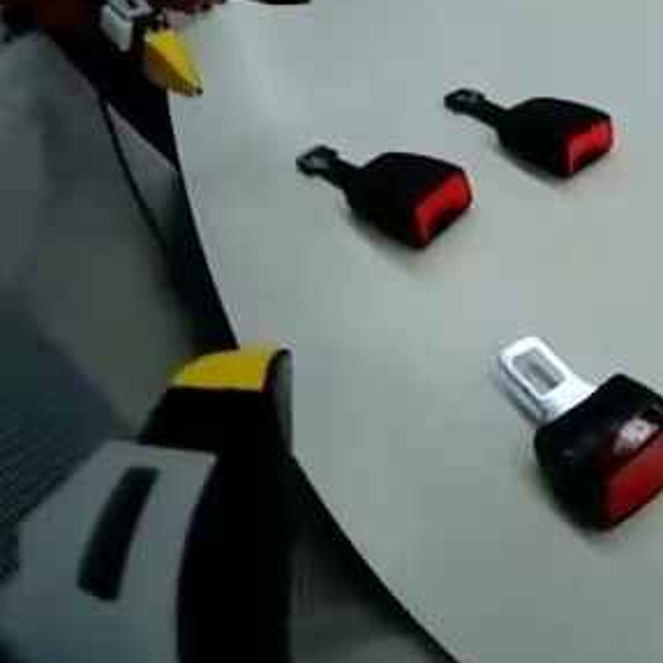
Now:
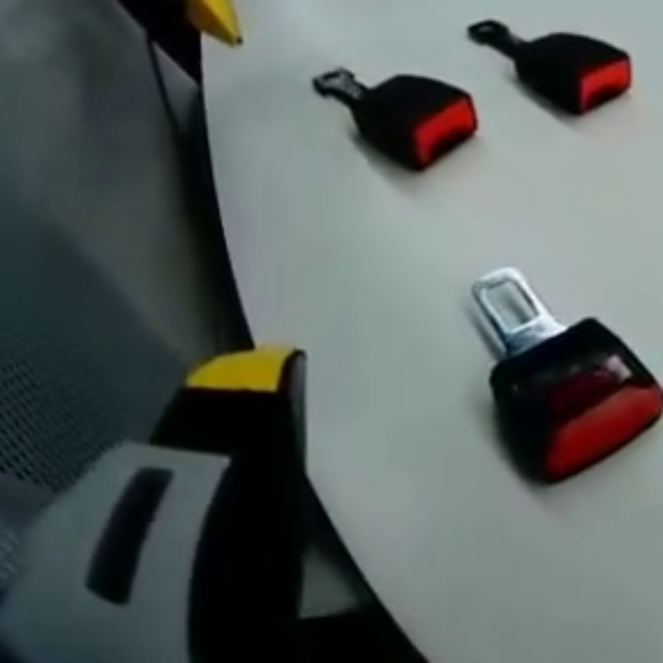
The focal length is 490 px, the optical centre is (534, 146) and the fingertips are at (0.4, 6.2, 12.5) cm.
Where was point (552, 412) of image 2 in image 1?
[600, 465]
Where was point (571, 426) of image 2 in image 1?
[620, 475]
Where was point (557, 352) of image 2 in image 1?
[594, 410]
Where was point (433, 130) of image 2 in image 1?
[431, 207]
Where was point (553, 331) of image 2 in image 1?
[584, 391]
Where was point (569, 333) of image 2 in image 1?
[601, 391]
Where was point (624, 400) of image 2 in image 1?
out of view
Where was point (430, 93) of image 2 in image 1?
[423, 170]
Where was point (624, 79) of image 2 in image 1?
[608, 139]
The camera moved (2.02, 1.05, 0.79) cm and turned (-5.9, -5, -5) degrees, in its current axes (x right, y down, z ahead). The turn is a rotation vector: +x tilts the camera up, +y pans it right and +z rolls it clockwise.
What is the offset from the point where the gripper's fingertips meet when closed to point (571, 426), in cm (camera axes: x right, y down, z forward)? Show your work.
In image 1: (620, 475)
Lens distortion: too large to triangulate
Depth by eye ~ 13.5 cm
Right of the camera ~ 1.2 cm
Down from the camera ~ 8.8 cm
Offset = (right, down, depth) - fingertips = (1.2, 8.8, 13.5) - (0.4, 6.2, 12.5) = (0.8, 2.6, 1.0) cm
If I closed now, would that point be between the fingertips? no
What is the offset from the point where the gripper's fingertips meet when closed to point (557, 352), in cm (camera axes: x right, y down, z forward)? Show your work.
In image 1: (594, 410)
Lens distortion: large, but it has little effect on this depth
Without the rotation = (594, 410) rotated by (5.9, 5, 5) degrees = (614, 357)
Disparity in x = 614 - 557 = 57 px
Pixels from centre = 614 - 534 = 80 px
Depth = (focal length * move right - pixels from centre * move ahead) / disparity = (490 * 2.02 - 80 * 0.79) / 57 = (989.8 - 63.2) / 57 = 926.6 / 57 = 16.3 cm
Right of the camera ~ 0.8 cm
Down from the camera ~ 7.3 cm
Offset = (right, down, depth) - fingertips = (0.8, 7.3, 16.3) - (0.4, 6.2, 12.5) = (0.4, 1.1, 3.8) cm
If I closed now, would that point be between the fingertips? no
